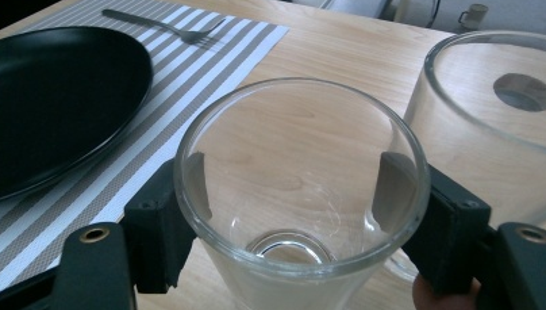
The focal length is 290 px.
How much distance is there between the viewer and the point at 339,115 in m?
0.10

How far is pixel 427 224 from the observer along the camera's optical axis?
75 mm

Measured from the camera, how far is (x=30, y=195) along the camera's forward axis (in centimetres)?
19.7

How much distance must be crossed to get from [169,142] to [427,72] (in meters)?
0.18

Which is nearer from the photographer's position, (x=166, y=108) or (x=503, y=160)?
(x=503, y=160)

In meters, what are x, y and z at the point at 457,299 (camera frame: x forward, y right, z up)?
(0.072, 0.045, -0.036)

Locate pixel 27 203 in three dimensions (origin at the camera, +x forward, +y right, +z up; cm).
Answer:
(19.3, -16.6, -3.3)

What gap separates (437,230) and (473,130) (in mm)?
30

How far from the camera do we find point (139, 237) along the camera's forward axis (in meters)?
0.07

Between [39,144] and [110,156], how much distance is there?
5.7 cm

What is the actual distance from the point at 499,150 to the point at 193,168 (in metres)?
0.08

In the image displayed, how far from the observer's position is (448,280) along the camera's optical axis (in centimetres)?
7.1

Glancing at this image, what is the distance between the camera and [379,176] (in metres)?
0.09

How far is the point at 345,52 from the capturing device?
0.30 meters

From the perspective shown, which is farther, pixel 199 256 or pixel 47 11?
pixel 47 11

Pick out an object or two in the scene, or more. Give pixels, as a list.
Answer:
- clear glass (285, 278)

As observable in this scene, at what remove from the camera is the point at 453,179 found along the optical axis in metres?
0.08

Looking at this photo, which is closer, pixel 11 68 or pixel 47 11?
pixel 11 68
